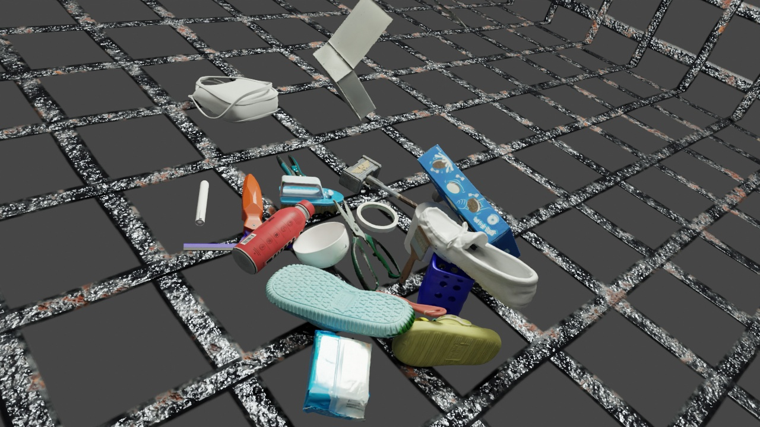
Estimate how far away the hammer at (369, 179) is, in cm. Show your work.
Opposite edges: (356, 162), (453, 213)
Actual size parallel to the image plane ≈ 24.7 cm
Apparent size = √((453 - 356)² + (213 - 162)²) = 110 px
Focal length ≈ 540 px
Depth = focal length × actual size / apparent size = 540 × 24.7 / 110 = 121.3 cm
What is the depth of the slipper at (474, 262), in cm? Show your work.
Opposite edges: (415, 213), (532, 299)
Actual size parallel to the image plane ≈ 25.1 cm
Apparent size = √((532 - 415)² + (299 - 213)²) = 145 px
Depth = focal length × actual size / apparent size = 540 × 25.1 / 145 = 93.5 cm
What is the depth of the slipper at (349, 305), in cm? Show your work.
Opposite edges: (268, 279), (408, 329)
Actual size parallel to the image plane ≈ 24.8 cm
Apparent size = √((408 - 268)² + (329 - 279)²) = 149 px
Depth = focal length × actual size / apparent size = 540 × 24.8 / 149 = 89.9 cm
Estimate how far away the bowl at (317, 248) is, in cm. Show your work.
Opposite edges: (292, 245), (350, 245)
Actual size parallel to the image plane ≈ 10.8 cm
Apparent size = 350 - 292 = 58 px
Depth = focal length × actual size / apparent size = 540 × 10.8 / 58 = 100.6 cm
